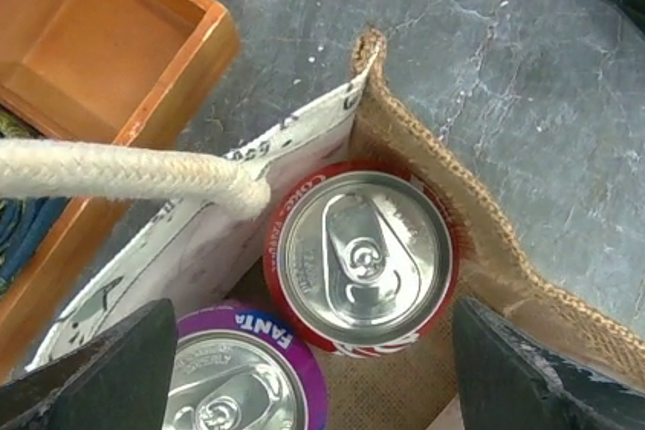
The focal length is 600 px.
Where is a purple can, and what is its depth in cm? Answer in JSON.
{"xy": [246, 400], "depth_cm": 18.3}
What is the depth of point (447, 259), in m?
0.183
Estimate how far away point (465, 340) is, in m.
0.131
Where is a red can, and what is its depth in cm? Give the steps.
Pixel: (363, 260)
Edges: (361, 161), (361, 355)
Size in the image = 355 − 161 = 194 px
True size ≈ 6.1 cm
Depth = focal length × true size / size in the image = 600 × 6.1 / 194 = 18.9 cm
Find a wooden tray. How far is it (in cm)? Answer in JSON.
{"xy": [90, 40], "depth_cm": 30.0}
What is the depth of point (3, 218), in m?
0.261
